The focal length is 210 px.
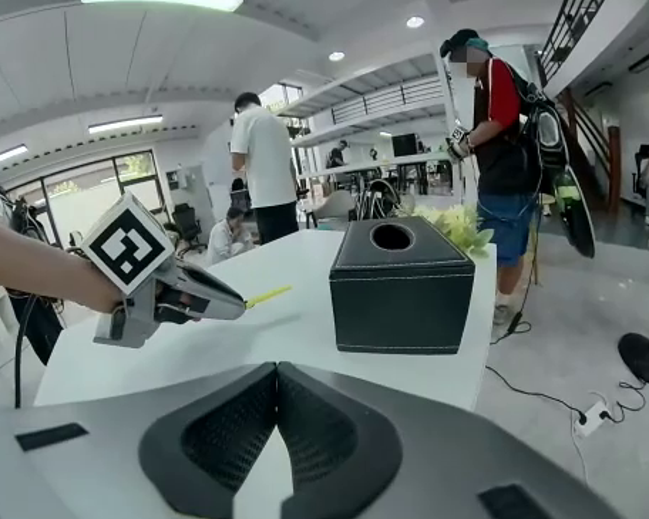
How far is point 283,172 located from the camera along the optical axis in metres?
1.246

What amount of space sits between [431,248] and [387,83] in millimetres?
2546

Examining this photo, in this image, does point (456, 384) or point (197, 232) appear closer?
point (456, 384)

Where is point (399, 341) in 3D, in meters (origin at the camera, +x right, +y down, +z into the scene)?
(0.077, 0.081, 0.208)

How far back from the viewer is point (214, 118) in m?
3.856

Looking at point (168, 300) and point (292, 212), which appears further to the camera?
point (292, 212)

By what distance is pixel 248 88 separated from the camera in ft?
9.976

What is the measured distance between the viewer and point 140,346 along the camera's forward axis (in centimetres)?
18.1

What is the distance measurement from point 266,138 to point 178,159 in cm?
458.8

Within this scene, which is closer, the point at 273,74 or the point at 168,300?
the point at 168,300

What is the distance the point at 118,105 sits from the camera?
1781 mm

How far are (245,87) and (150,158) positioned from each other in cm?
289.9

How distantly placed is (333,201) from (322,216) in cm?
20.5

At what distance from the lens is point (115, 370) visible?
7.27 inches

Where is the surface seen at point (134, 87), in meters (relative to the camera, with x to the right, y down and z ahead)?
(-2.513, -2.515, 1.789)

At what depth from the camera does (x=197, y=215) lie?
4.277 meters

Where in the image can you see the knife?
(268, 295)

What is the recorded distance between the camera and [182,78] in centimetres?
215.7
